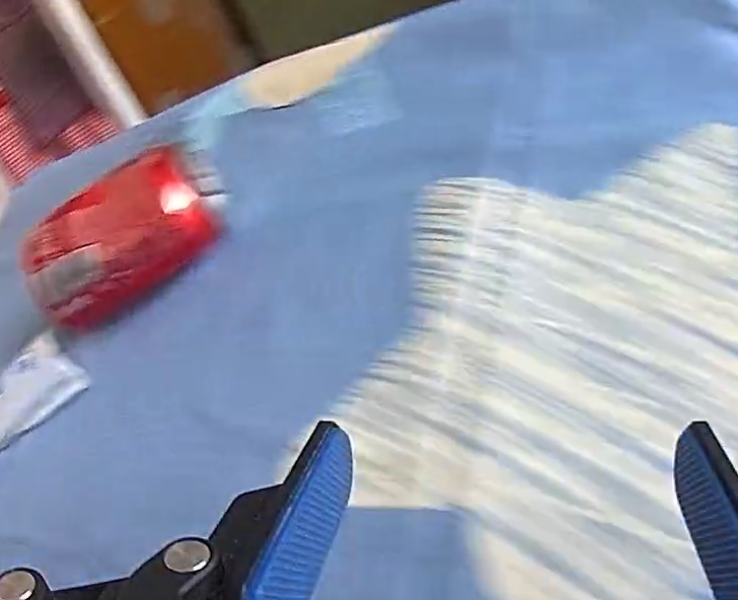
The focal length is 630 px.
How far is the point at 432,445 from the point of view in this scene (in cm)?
19.4

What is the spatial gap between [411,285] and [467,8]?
0.718ft

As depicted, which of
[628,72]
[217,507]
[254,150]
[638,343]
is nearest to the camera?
[638,343]

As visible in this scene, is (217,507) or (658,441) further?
(217,507)

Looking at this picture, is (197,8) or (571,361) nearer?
(571,361)

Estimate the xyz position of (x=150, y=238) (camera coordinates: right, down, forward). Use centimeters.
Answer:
(-11.1, -2.9, 30.0)

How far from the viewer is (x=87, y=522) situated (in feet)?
0.800

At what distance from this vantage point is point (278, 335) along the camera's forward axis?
26.5 centimetres

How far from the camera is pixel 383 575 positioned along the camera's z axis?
0.172 meters

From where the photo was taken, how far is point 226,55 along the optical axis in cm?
148.0

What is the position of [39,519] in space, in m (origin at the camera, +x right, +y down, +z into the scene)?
(-0.167, 0.104, 0.261)

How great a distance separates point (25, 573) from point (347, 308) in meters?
0.187

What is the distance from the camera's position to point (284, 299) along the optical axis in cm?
28.0

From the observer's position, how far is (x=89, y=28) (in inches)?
39.54

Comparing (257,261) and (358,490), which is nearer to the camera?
(358,490)

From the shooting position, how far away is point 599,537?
15.0 centimetres

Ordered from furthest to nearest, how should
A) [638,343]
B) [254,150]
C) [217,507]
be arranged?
[254,150] → [217,507] → [638,343]

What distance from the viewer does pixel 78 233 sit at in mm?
310

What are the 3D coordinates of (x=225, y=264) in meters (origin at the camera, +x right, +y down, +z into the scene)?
(-0.076, -0.018, 0.322)

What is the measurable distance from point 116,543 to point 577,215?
0.230 m

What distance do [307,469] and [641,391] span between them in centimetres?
11.3

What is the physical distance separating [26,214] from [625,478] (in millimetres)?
553

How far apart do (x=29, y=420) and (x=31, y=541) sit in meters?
0.076
